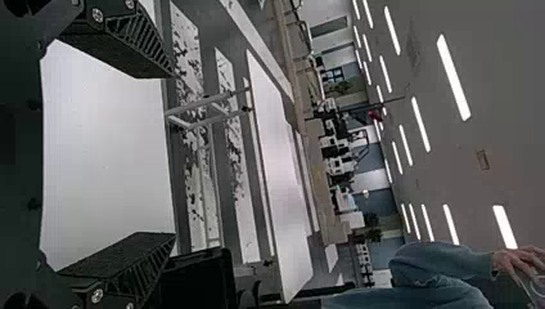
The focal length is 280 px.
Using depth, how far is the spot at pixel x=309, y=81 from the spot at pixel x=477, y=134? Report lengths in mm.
4774mm
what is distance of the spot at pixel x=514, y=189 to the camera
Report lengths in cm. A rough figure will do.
301cm
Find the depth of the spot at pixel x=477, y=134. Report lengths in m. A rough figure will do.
3.57m
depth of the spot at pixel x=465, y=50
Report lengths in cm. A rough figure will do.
339cm
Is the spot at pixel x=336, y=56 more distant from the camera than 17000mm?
no
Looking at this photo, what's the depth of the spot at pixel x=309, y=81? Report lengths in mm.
7686mm
